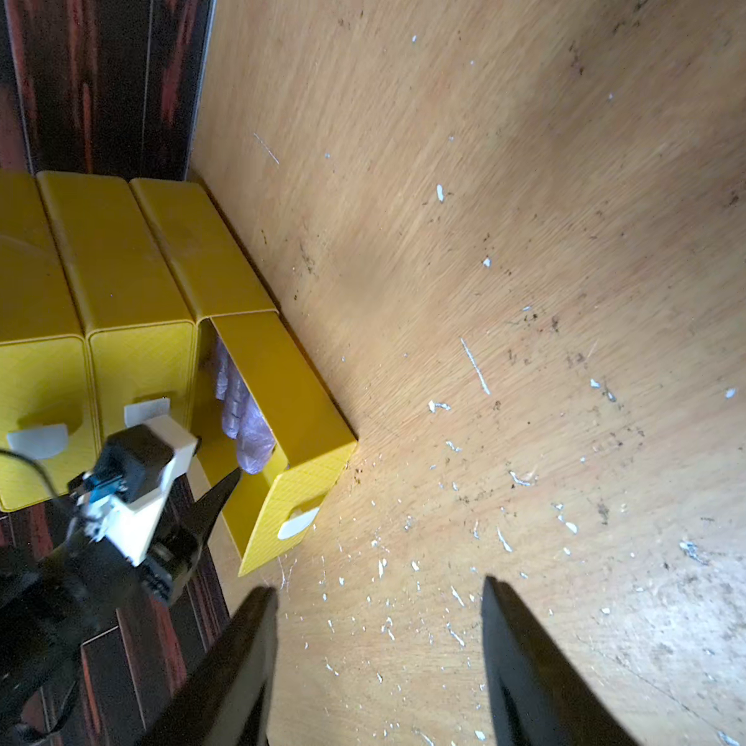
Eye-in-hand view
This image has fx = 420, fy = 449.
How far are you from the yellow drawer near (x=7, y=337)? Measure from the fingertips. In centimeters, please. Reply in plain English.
Estimated at 29.2 cm.

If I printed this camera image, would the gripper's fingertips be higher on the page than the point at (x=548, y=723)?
Yes.

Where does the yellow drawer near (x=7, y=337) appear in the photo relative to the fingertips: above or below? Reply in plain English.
In the photo, the yellow drawer near (x=7, y=337) is above the fingertips.

